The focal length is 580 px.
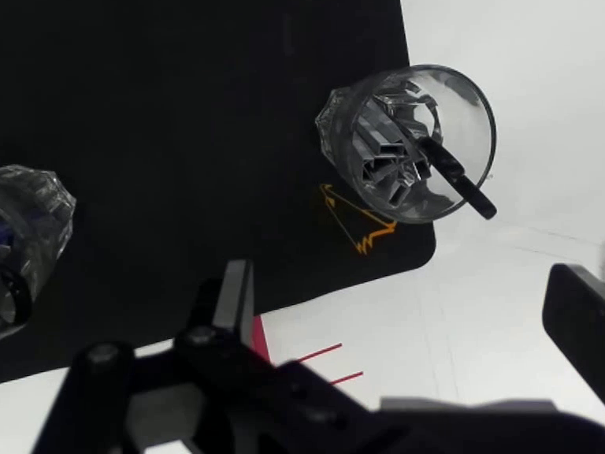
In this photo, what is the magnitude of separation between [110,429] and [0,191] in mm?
229

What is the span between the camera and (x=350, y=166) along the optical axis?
0.291 meters

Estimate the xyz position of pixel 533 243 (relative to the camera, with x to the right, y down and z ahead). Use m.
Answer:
(0.186, 0.013, 0.460)

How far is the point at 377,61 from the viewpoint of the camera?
397 mm

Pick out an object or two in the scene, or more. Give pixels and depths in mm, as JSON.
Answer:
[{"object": "slim black stick", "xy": [454, 171], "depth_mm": 281}]

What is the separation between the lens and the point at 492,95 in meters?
0.421

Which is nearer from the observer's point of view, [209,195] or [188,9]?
[188,9]

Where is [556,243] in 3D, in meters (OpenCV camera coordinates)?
(0.205, 0.014, 0.464)

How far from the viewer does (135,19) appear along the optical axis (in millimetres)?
363

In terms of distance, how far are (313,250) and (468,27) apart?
19.4 cm

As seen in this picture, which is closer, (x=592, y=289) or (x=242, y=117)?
(x=592, y=289)

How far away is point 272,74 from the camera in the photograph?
387mm

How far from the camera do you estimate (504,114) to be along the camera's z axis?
426 millimetres

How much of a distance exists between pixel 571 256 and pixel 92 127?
1.251 feet

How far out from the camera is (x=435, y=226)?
1.449 ft

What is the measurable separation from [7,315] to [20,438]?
0.788ft

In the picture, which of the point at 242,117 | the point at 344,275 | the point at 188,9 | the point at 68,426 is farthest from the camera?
the point at 344,275

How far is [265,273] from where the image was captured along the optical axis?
1.391ft
